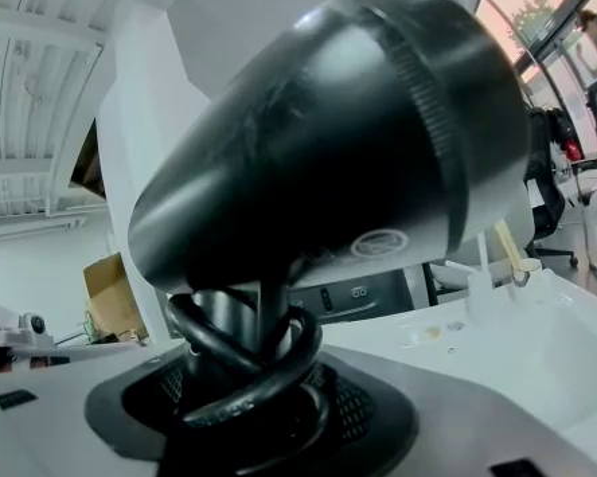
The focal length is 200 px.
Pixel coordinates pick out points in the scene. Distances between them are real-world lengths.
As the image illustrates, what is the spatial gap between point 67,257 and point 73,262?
0.138 meters

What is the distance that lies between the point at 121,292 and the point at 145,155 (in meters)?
1.229

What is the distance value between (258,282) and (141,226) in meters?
0.061

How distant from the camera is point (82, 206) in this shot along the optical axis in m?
2.211

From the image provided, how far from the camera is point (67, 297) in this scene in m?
1.890

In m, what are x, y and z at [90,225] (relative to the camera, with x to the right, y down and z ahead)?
(-3.695, -0.265, 2.498)

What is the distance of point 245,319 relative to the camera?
0.080 m

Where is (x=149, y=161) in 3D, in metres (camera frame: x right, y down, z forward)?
(-0.468, -0.256, 0.523)

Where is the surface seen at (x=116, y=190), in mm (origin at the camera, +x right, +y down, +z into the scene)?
(-1320, -374, 1108)

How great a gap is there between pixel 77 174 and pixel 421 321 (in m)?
3.538

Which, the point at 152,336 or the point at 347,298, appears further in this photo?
the point at 152,336

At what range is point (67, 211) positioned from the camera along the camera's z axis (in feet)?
6.547

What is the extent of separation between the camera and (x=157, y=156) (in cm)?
50.6

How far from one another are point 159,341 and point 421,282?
5.399ft

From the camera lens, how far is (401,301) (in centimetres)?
71.4

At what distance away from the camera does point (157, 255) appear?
0.077 meters

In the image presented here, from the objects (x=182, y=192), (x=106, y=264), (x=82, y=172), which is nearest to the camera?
(x=182, y=192)

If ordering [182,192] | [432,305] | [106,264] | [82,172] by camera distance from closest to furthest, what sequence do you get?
[182,192] < [432,305] < [106,264] < [82,172]

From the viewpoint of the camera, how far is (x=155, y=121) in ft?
1.618

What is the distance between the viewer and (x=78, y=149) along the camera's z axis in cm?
128.7

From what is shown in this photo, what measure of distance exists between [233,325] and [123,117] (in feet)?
3.188

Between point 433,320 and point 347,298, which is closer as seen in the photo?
point 433,320

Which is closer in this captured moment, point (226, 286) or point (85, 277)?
point (226, 286)
